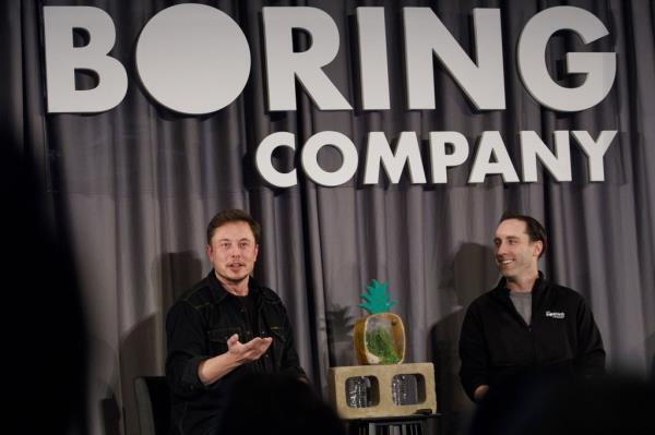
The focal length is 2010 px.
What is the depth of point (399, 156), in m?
9.758
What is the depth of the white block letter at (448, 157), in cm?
989.1
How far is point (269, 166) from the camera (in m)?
9.430
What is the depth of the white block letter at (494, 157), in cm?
996.9
